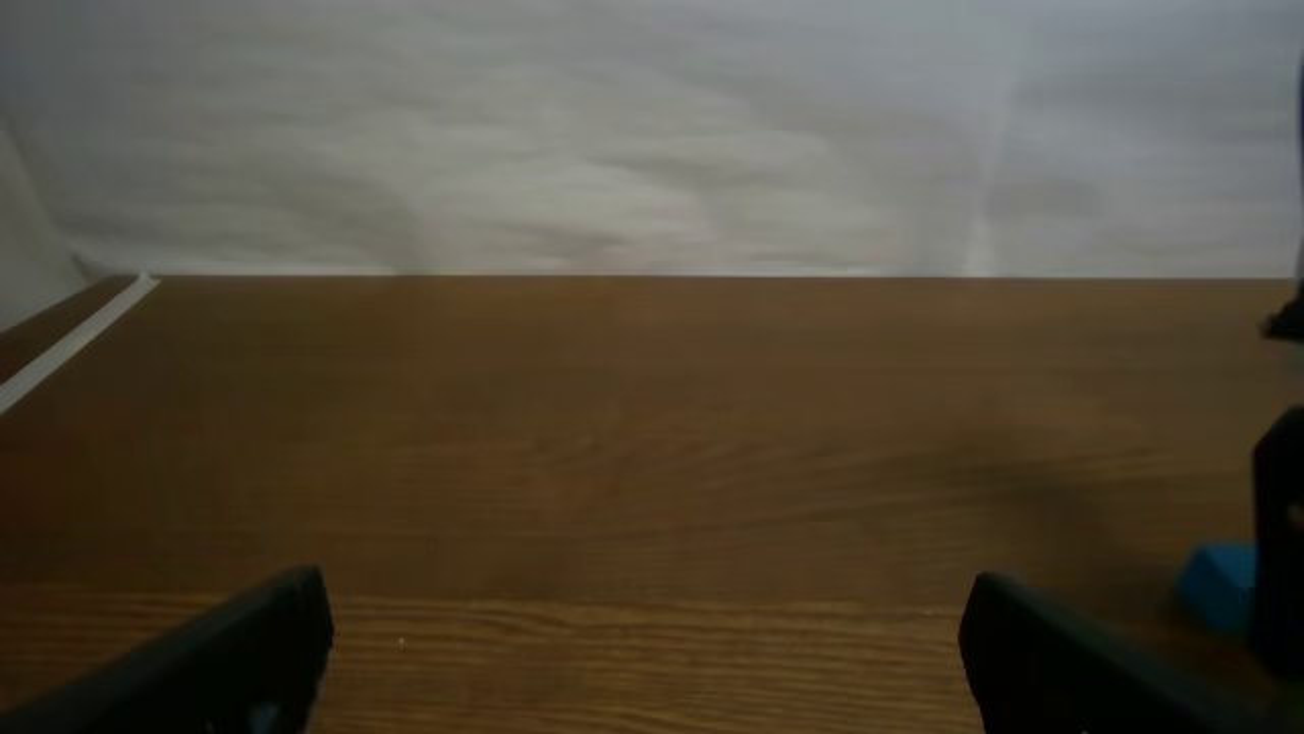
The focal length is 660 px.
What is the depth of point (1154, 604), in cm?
29.9
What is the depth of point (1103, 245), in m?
0.60
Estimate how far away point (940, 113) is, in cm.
54.9
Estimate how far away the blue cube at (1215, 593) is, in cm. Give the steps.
Physical span ~ 3.8 cm
Endpoints: (1215, 543), (1215, 631)
Span in the image = 631 - 543 = 88 px
Distance = focal length * physical span / span in the image = 660 * 3.8 / 88 = 28.5 cm
